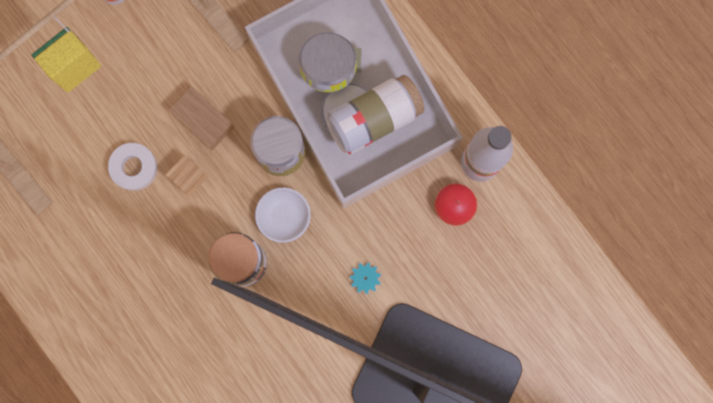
Question: How far does the gear at pixel (361,280) lie from the point of view of this shot?
A) 22.6 feet
B) 8.8 feet
C) 5.5 feet
D) 14.1 feet
Answer: C

Question: How far does the block at pixel (202,118) lie from the point of view of this shot?
A) 5.5 feet
B) 3.5 feet
C) 8.7 feet
Answer: A

Question: How far does the jar at pixel (237,259) lie from the point of view of this shot?
A) 10.0 feet
B) 19.7 feet
C) 5.1 feet
Answer: C

